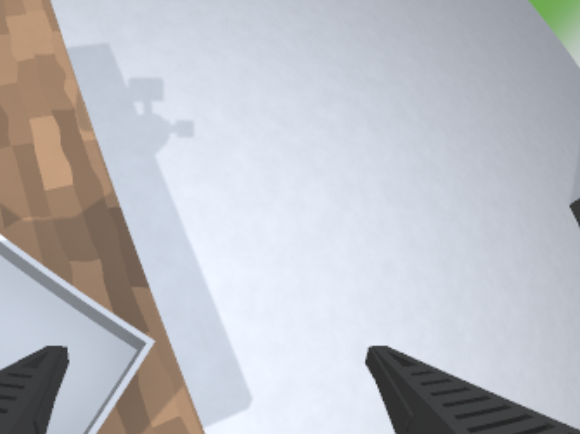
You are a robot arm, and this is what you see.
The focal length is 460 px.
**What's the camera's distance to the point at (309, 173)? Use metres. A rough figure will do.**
1.28 metres

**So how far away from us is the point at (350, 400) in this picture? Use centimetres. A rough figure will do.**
105 centimetres

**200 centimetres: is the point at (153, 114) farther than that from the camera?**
No

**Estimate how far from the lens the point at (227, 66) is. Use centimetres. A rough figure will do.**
133 centimetres

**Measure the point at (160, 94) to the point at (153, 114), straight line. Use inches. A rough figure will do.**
3 inches

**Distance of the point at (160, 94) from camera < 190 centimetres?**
Yes

